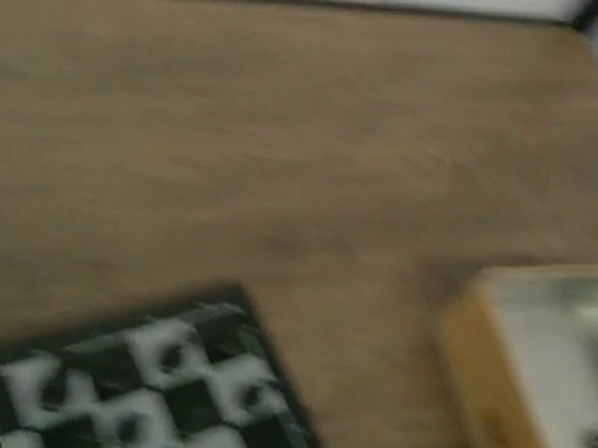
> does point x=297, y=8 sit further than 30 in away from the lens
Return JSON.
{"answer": false}
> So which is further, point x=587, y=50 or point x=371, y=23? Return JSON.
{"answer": "point x=587, y=50"}
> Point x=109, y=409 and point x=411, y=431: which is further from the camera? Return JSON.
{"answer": "point x=411, y=431"}
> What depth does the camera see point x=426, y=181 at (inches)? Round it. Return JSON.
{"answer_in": 23}
